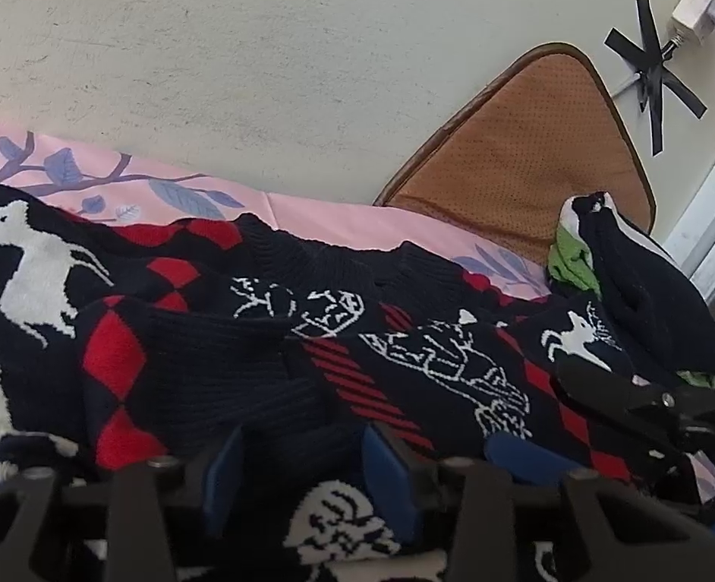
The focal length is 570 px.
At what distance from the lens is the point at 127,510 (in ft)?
0.260

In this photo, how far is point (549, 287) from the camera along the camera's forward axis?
0.506 metres

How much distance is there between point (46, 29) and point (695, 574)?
14.49 inches

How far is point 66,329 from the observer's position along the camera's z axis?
0.557 feet

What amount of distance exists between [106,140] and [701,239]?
2.396 feet

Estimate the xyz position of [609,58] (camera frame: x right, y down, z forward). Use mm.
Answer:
(241, -218, 466)

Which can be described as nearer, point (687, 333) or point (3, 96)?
point (3, 96)

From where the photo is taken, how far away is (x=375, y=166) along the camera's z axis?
438 mm

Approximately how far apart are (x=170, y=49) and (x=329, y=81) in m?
0.113

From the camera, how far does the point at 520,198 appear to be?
1.662ft

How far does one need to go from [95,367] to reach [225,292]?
0.299 ft

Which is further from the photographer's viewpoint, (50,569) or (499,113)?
(499,113)

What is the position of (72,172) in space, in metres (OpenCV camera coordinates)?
(-0.165, -0.070, 0.296)

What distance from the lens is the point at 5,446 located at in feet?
0.373

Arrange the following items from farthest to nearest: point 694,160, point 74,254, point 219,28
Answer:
point 694,160 > point 219,28 > point 74,254

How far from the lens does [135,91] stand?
0.324 metres

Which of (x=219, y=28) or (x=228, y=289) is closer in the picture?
(x=228, y=289)

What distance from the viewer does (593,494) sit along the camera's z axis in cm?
8.8

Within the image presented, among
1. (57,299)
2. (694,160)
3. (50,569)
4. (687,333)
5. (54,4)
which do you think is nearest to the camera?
(50,569)

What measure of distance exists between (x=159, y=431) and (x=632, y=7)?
0.528 metres

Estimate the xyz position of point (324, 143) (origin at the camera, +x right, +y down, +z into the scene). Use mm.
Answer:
(-23, -108, 408)

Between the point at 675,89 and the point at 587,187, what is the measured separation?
17.2cm

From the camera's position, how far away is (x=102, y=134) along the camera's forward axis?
0.330 m
